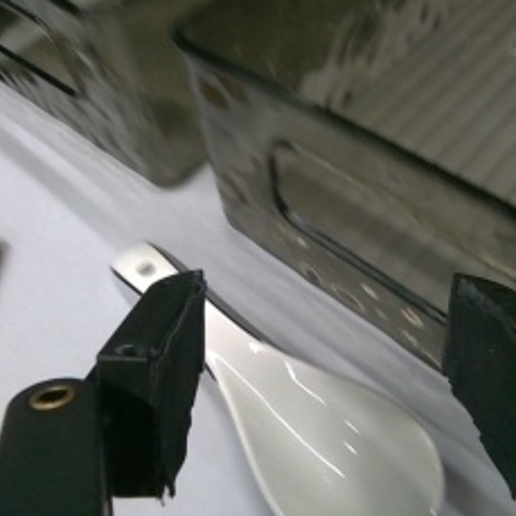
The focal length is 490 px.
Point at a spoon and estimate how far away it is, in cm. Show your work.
Pixel: (341, 454)
Edges: (271, 505), (340, 379)
Size in the image = √((340 − 271)² + (505 − 379)²) = 144 px
Real size ≈ 3.8 cm
Distance = focal length × real size / size in the image = 490 × 3.8 / 144 = 12.9 cm
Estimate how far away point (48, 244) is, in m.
0.192
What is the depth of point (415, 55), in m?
0.230
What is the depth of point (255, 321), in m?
0.165
